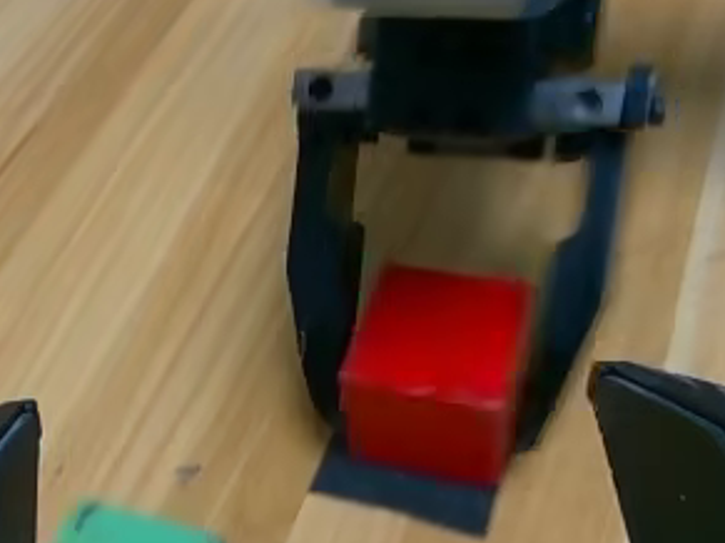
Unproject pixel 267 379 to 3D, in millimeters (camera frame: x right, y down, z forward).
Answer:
(-28, 32, 293)

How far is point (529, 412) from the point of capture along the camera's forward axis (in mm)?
265

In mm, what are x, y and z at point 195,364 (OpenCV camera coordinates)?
(-51, 28, 297)

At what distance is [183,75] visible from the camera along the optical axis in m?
0.39

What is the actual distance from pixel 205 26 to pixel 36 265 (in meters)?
0.13

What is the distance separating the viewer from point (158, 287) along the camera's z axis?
1.046 ft

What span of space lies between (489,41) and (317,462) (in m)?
0.12

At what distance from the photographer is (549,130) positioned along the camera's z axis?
9.70 inches

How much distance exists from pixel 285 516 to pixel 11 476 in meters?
0.17

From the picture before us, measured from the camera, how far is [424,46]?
24.2cm

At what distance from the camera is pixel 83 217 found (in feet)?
1.12

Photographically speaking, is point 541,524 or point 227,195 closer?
point 541,524

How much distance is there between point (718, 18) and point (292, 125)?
15.9 centimetres

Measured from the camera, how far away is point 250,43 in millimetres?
399

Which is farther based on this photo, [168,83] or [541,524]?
[168,83]

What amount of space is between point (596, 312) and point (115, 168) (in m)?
0.18

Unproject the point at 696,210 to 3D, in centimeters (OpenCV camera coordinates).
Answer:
(10.2, -1.8, 33.1)

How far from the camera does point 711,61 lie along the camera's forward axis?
1.239 feet

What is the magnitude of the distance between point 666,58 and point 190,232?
0.592 ft

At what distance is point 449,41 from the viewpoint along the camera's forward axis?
24.0cm
